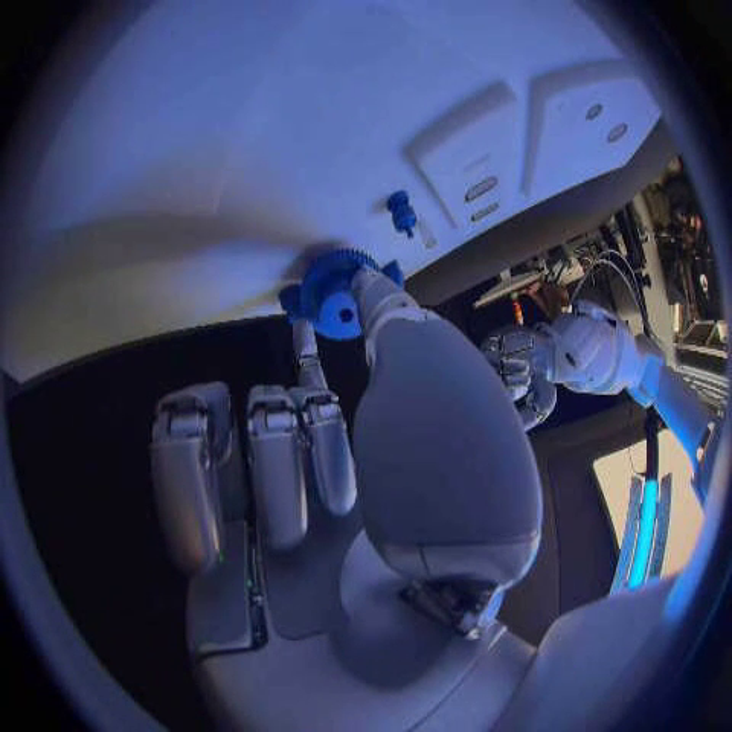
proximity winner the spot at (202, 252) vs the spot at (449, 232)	the spot at (202, 252)
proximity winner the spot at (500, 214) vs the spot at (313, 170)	the spot at (313, 170)
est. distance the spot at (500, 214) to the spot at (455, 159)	11.3 cm
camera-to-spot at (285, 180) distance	6.4 cm
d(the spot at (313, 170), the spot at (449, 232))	14.7 cm
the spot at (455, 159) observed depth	7.2 cm
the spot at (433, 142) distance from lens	6.3 cm
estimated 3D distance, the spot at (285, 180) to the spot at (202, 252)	4.8 cm
